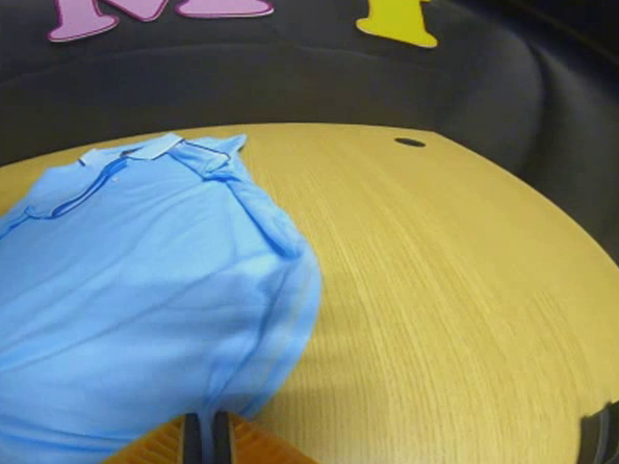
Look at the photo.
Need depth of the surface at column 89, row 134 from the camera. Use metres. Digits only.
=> 0.545
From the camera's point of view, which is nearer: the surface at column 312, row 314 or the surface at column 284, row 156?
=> surface at column 312, row 314
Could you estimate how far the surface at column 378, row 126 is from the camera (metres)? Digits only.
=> 0.703
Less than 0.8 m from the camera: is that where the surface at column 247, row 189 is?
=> yep
